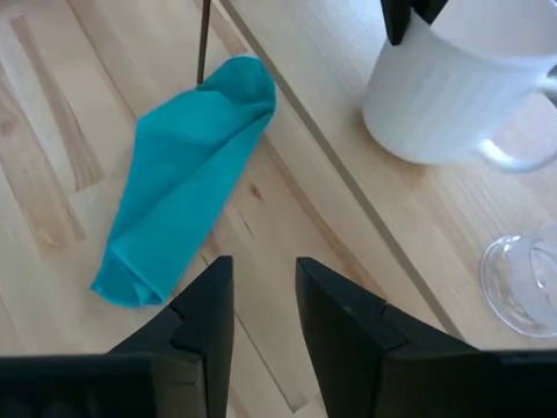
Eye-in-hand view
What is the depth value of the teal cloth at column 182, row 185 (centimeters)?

37.8 centimeters.

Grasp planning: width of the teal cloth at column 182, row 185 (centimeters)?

11.1 centimeters.

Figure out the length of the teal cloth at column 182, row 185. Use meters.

0.297 meters.

